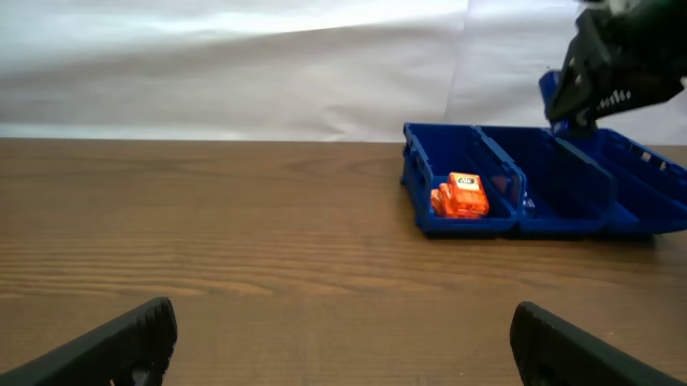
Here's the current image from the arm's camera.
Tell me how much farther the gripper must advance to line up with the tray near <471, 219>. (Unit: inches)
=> ~10 inches
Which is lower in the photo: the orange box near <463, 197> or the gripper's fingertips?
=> the gripper's fingertips
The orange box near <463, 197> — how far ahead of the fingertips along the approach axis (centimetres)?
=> ~28 centimetres
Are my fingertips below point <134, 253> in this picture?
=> yes
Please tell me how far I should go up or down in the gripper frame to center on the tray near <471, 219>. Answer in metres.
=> down 0.12 metres
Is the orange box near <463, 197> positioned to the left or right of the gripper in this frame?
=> right
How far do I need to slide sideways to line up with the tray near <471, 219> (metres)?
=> right 0.13 metres
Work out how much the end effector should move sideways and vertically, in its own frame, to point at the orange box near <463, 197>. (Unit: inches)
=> right 5 inches, down 4 inches
